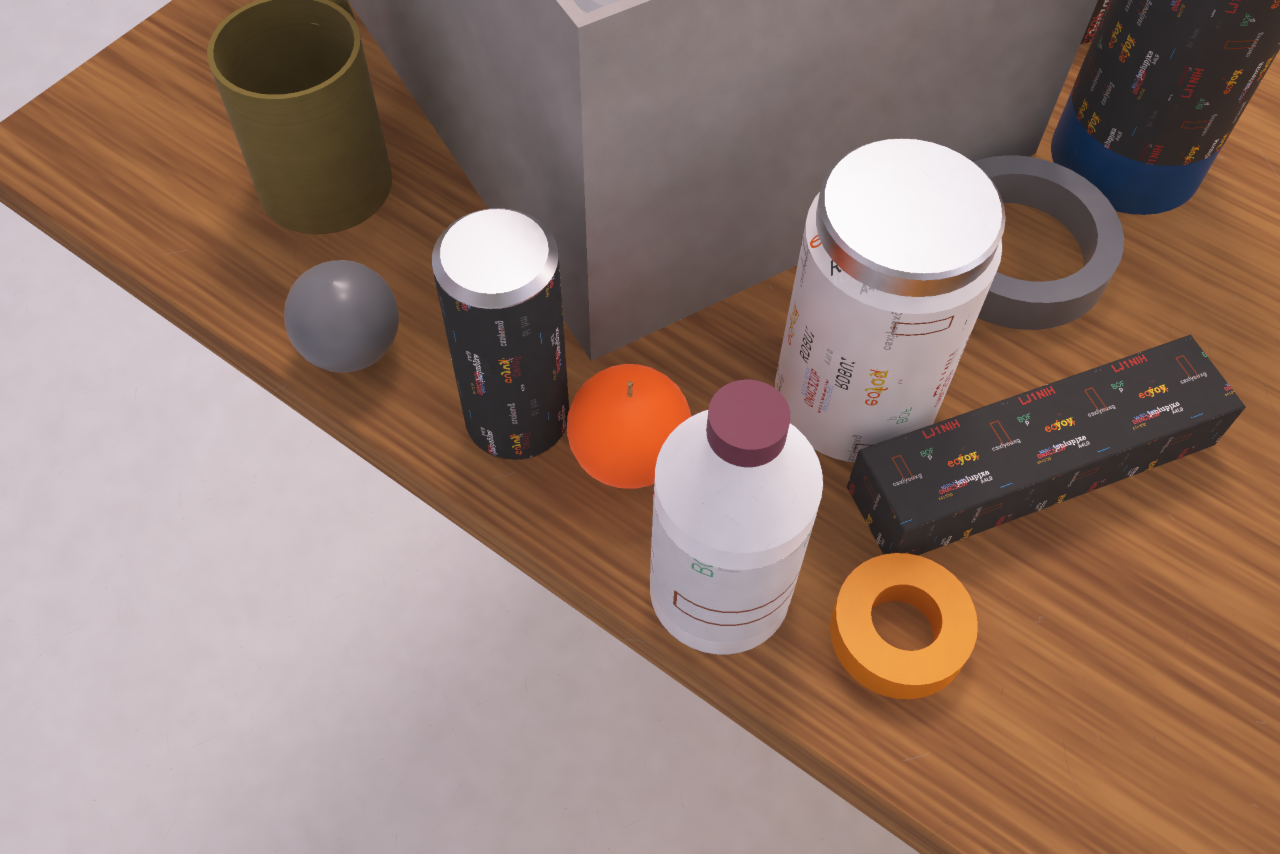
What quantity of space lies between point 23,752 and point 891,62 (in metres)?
1.320

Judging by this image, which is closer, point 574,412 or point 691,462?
point 691,462

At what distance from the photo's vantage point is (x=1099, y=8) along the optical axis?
750 mm

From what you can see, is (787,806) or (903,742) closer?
(903,742)

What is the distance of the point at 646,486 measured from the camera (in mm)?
606

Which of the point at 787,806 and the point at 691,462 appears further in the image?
the point at 787,806

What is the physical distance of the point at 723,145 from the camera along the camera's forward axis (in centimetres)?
55.9

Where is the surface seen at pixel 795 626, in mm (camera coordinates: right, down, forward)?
(72, 93, 569)

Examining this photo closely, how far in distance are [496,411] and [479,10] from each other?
18.1cm

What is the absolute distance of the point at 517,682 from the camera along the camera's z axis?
1485 millimetres

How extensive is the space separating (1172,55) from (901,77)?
0.462 feet

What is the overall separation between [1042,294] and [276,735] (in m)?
1.117

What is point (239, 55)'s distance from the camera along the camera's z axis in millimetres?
646

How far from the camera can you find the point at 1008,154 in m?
0.708

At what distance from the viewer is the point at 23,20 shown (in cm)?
207.6

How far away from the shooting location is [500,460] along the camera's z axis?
613mm

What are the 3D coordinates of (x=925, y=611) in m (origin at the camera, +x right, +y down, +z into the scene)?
(0.133, 0.086, 0.570)
